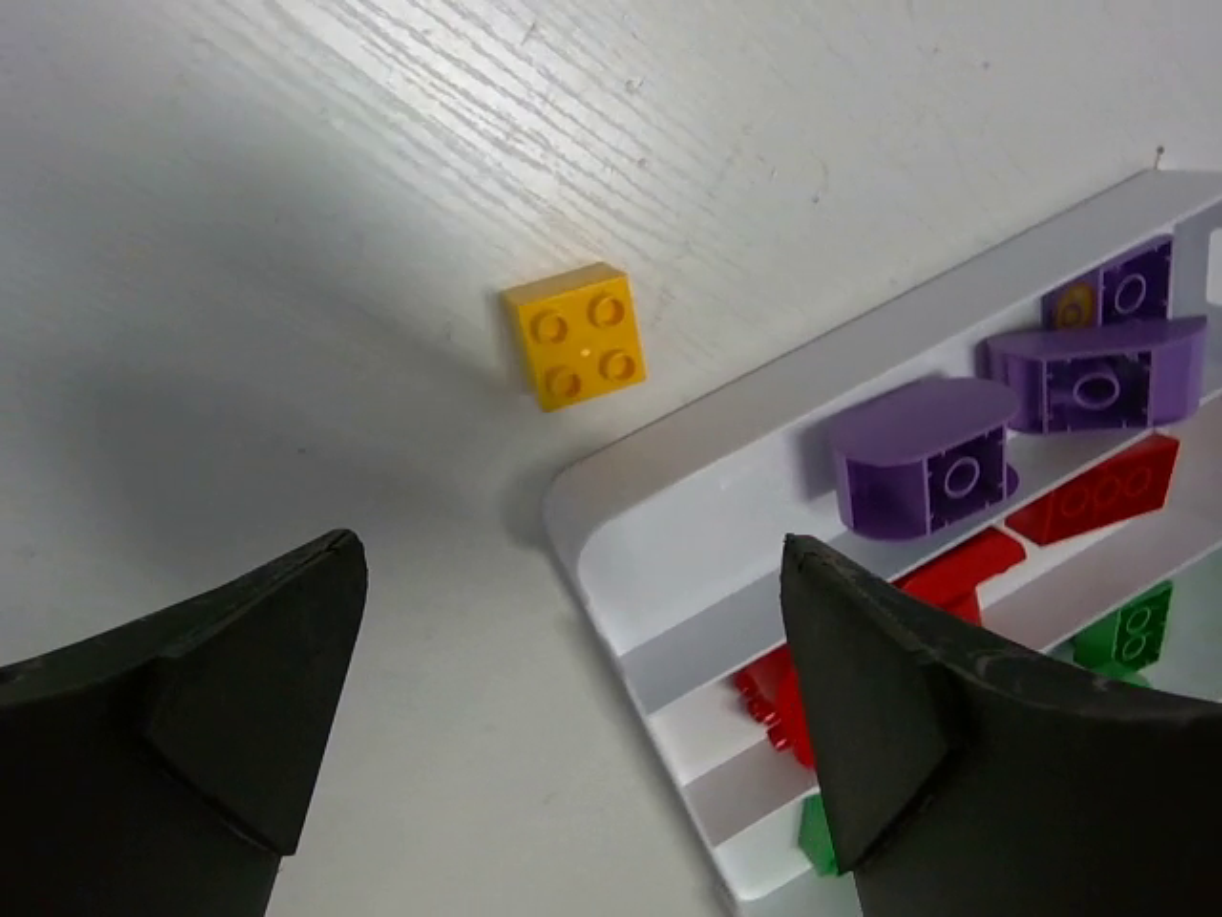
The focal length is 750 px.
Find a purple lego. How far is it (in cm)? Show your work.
Position in the image: (919, 449)
Edges: (837, 470), (1004, 447)
Span in the image = √((1004 - 837)² + (470 - 447)²) = 169 px
Physical span ≈ 5.3 cm
Depth = focal length · physical span / span in the image = 750 · 5.3 / 169 = 23.5 cm
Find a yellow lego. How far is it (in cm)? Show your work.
Position in the image: (575, 319)
Edges: (561, 275), (598, 393)
Span in the image = √((598 - 561)² + (393 - 275)²) = 124 px
Physical span ≈ 3.4 cm
Depth = focal length · physical span / span in the image = 750 · 3.4 / 124 = 20.6 cm
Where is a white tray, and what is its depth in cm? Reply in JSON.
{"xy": [669, 526], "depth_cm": 25.9}
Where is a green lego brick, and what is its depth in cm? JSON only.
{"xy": [1127, 640], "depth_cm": 34.0}
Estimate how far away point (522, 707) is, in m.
0.274
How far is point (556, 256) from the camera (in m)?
0.212
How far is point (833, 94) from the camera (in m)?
0.219
